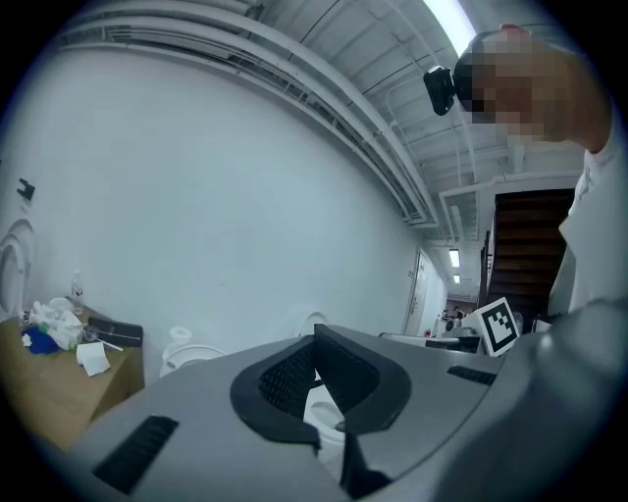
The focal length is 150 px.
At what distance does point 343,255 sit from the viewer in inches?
52.43

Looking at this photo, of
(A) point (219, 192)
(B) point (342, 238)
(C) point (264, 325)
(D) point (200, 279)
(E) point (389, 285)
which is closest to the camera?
(D) point (200, 279)

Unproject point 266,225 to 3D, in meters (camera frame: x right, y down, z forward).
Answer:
(-0.311, -0.164, 0.924)

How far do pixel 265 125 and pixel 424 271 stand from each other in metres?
3.709

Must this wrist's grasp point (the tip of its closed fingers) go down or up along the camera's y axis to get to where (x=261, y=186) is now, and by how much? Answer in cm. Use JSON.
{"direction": "up", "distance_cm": 47.6}

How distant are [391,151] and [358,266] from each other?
127.0cm

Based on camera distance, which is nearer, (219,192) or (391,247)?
(219,192)

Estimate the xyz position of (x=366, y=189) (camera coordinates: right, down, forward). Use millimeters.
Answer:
(601, -705, 1597)

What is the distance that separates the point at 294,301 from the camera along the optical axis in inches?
40.36

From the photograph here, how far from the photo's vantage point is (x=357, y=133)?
3.951 ft

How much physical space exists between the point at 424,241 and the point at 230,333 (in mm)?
3687

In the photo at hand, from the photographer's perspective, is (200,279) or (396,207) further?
(396,207)

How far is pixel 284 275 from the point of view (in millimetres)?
986

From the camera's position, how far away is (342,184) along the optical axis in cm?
136.2

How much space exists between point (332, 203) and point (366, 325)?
4.476 feet

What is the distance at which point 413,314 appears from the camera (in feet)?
8.141

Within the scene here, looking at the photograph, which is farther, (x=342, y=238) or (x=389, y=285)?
(x=389, y=285)

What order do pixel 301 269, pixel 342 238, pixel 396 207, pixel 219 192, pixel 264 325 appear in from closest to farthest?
pixel 219 192, pixel 264 325, pixel 301 269, pixel 342 238, pixel 396 207

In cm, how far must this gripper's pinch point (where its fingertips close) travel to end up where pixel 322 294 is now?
110.7

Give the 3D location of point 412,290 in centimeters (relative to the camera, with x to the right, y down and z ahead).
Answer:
(181.3, 75.0, 240.5)

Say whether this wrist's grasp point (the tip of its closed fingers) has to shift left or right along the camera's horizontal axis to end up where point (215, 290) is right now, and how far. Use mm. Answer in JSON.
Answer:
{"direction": "left", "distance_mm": 568}

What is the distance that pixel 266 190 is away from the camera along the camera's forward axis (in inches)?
36.49

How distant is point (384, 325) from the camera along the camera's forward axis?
5.833 ft

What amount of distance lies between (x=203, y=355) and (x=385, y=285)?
190.5cm

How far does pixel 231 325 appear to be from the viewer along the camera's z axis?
2.510ft

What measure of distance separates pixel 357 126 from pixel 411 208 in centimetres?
157.5

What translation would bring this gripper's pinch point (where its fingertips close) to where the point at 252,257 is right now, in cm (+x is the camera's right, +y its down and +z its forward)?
(-38.7, -1.0, 75.9)
